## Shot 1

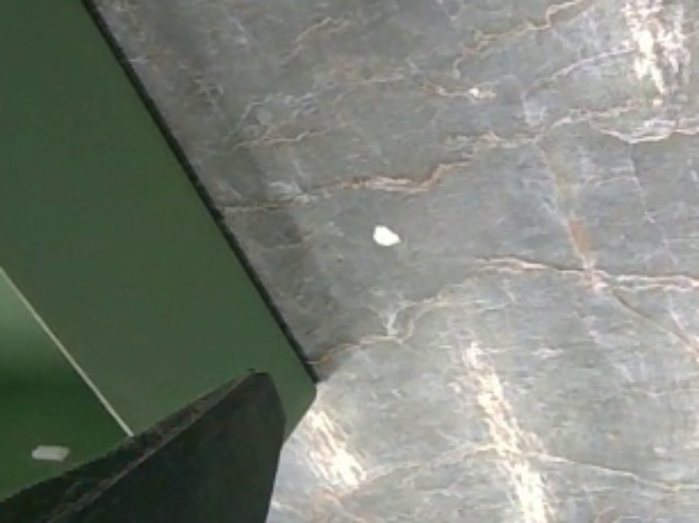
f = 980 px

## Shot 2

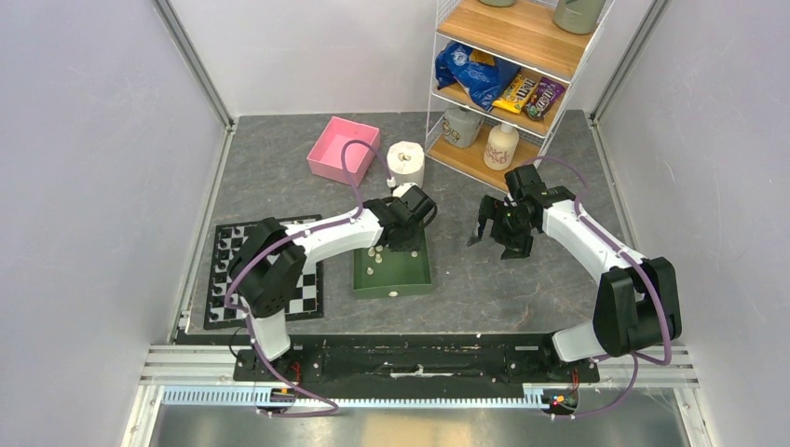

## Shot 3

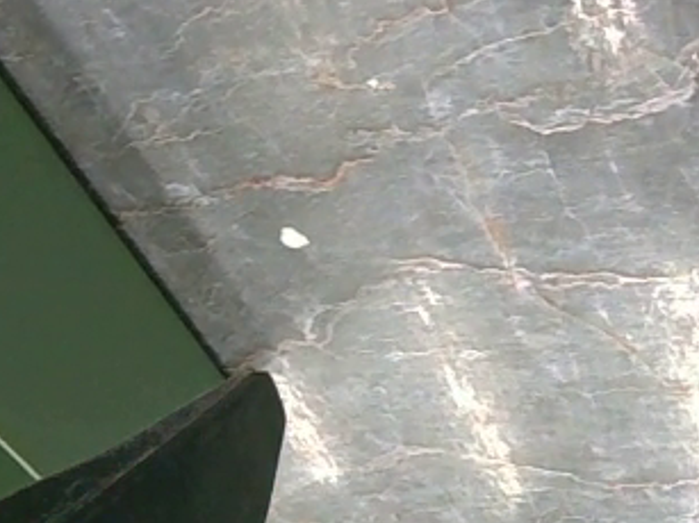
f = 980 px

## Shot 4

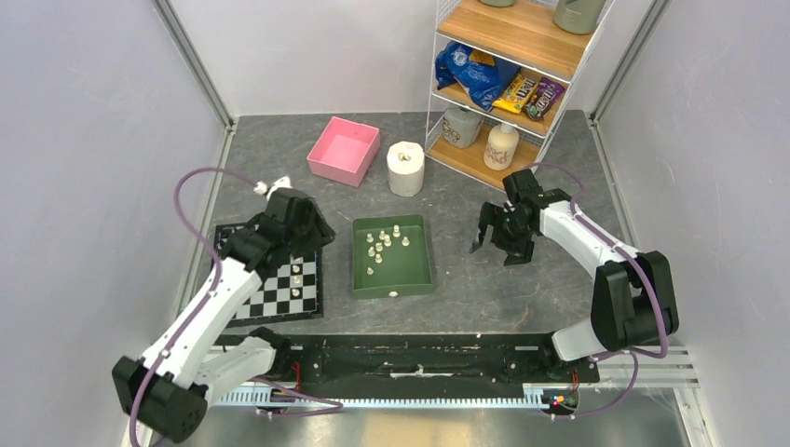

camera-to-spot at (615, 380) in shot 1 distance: 247 mm
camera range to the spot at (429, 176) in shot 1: 236 mm
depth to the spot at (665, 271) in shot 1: 216 mm
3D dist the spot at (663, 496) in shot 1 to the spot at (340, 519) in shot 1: 132 mm
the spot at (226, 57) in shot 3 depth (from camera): 214 mm
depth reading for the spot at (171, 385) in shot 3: 276 mm
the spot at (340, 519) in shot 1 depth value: 358 mm
